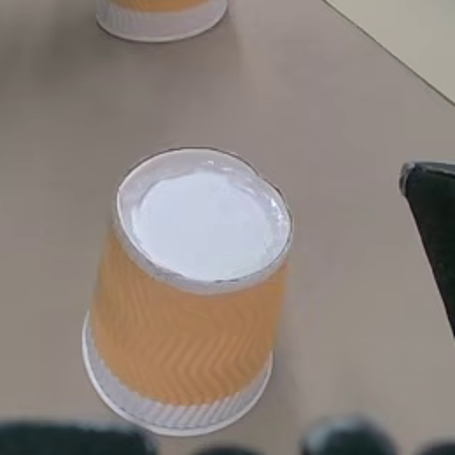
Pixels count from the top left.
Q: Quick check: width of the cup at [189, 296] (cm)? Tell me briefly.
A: Looks like 5.8cm.
